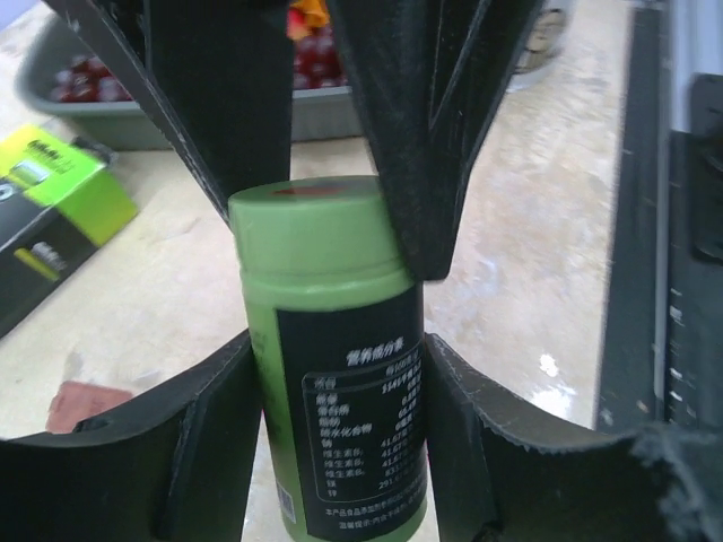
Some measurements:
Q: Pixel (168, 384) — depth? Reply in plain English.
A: Pixel (168, 384) sits about 0.098 m away.
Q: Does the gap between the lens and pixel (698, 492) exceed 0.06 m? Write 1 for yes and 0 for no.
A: 0
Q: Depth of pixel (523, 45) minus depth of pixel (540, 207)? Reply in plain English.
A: Something like -0.238 m.
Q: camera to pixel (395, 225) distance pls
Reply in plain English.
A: About 0.096 m from the camera.
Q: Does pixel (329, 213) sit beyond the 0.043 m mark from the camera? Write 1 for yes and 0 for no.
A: 1
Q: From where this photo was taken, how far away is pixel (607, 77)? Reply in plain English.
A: Looks like 0.410 m.
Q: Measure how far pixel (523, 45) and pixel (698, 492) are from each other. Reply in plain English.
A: 0.097 m or so.
